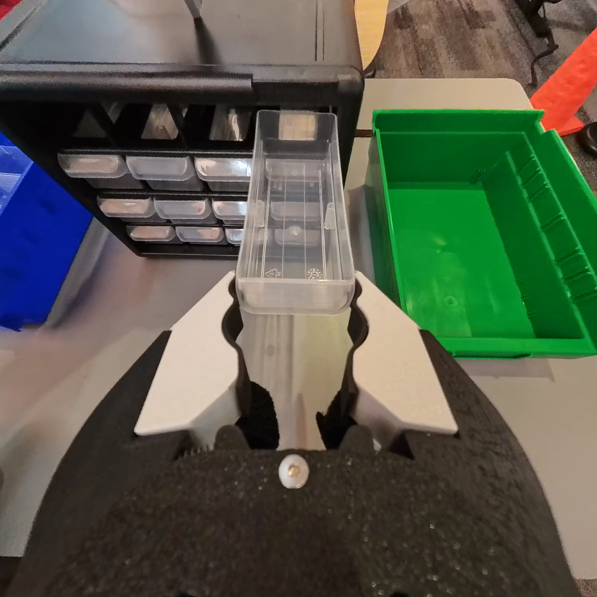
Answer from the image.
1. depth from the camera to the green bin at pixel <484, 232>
about 36.3 cm
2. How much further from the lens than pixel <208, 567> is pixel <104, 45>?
about 12.7 cm
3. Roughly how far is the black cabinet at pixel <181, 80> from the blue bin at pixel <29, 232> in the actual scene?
about 27.7 cm
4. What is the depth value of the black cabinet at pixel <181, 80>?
about 15.4 cm
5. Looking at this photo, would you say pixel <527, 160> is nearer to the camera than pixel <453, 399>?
nope
